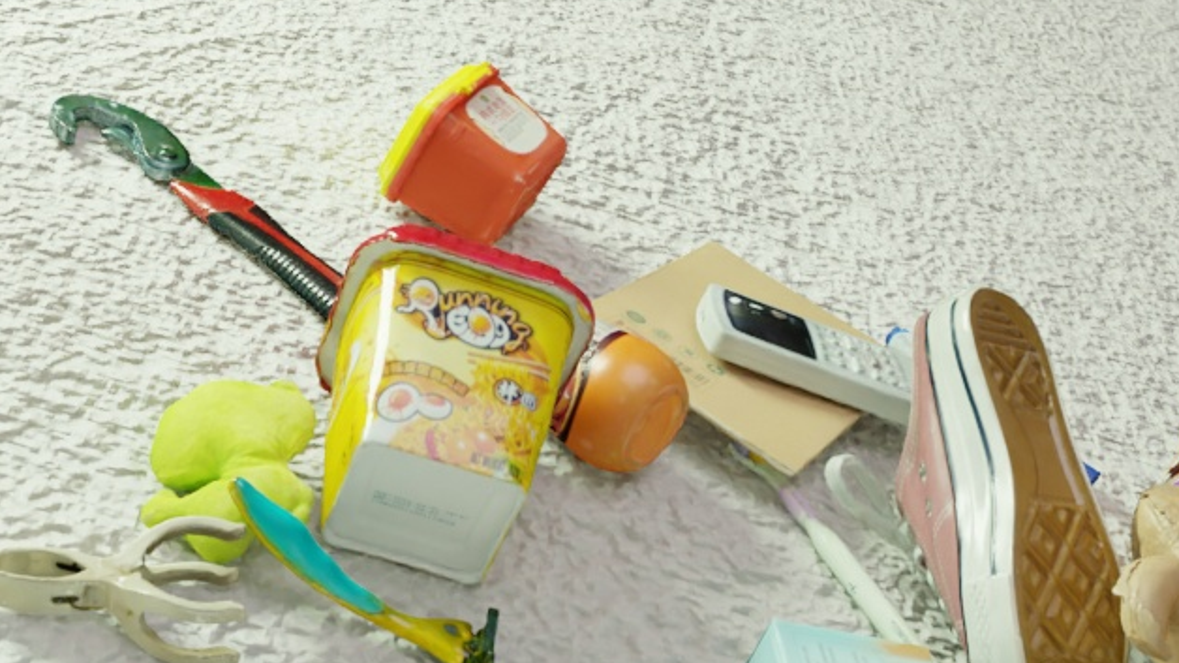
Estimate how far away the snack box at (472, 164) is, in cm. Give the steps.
Edge pixels: (500, 71), (407, 207)
Real size: about 9.4 cm
Size in the image = sqrt((500 - 407)^2 + (207 - 71)^2) = 165 px
Focal length: about 1720 px
Distance = focal length * real size / size in the image = 1720 * 9.4 / 165 = 98.0 cm
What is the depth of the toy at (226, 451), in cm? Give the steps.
Edge pixels: (227, 379), (227, 564)
Real size: about 8.0 cm
Size in the image = 564 - 379 = 185 px
Distance = focal length * real size / size in the image = 1720 * 8.0 / 185 = 74.4 cm
